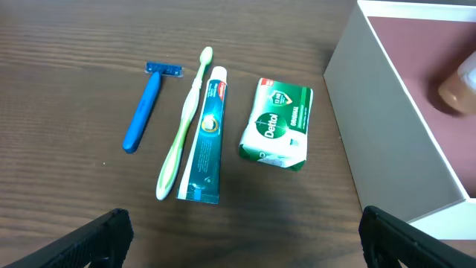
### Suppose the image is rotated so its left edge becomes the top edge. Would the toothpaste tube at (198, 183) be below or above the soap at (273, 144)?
Above

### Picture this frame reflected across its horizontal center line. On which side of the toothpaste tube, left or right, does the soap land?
Right

